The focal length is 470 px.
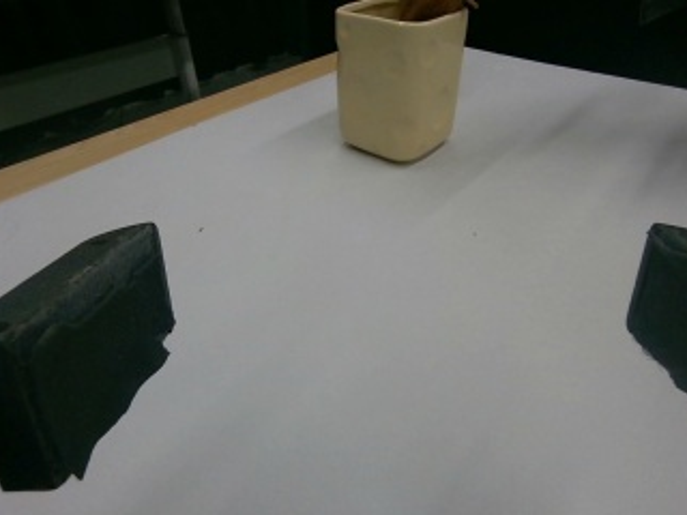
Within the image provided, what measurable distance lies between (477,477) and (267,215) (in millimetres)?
218

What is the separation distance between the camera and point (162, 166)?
39.4 cm

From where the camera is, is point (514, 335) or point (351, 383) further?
point (514, 335)

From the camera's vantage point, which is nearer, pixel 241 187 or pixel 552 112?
pixel 241 187

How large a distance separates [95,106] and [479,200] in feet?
5.812

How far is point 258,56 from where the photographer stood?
2.332 m

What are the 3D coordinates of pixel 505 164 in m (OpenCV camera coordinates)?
(0.137, -0.079, 0.387)

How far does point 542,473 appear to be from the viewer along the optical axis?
0.186 m

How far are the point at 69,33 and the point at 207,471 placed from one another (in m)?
1.801

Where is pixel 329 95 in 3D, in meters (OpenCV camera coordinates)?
(-0.015, -0.178, 0.513)

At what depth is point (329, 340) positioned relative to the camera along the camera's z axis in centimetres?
24.4

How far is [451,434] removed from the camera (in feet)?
0.658

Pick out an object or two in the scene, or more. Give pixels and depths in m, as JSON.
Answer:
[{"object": "cream square cup", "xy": [400, 80], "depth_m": 0.340}]

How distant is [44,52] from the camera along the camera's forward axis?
5.048 ft

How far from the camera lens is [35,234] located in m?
0.321

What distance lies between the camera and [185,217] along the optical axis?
334mm

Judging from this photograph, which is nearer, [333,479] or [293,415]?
[333,479]

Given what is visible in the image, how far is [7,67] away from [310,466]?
70.60 inches
